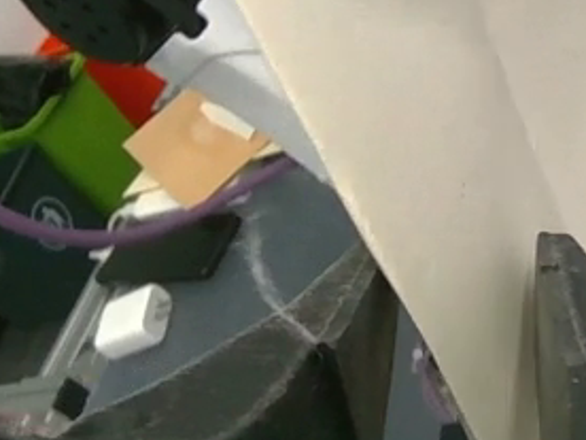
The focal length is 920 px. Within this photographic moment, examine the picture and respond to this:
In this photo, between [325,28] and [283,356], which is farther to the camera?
[325,28]

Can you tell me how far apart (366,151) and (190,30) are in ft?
1.096

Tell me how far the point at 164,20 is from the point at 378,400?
340 mm

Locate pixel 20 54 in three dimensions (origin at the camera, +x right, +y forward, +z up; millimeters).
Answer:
(-698, 2621, 443)

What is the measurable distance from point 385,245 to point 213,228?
2.658 feet

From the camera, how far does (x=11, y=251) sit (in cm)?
239.5

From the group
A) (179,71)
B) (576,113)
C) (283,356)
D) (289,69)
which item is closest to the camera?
(283,356)

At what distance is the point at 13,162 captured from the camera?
2.422m

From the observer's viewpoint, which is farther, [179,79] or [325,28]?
[179,79]

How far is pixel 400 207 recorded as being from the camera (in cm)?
12.9

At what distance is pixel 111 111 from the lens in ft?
8.505

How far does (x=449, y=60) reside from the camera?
0.142 m

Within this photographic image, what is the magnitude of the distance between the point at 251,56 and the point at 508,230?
1.057 ft

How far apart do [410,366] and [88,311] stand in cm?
40.4

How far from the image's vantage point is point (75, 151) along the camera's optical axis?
8.233 ft

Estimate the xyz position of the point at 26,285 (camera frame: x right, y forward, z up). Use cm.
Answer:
(-62.4, 246.3, -15.3)

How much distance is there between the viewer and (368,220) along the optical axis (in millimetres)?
124

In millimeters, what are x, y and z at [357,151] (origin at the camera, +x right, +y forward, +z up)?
(9, 124, 9)

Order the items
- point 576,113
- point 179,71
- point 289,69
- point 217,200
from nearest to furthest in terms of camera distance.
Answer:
point 289,69 < point 576,113 < point 179,71 < point 217,200

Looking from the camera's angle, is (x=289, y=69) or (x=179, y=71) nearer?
(x=289, y=69)

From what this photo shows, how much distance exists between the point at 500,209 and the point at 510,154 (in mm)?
11

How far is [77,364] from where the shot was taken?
92.1cm

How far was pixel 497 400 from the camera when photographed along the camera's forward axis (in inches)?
5.52
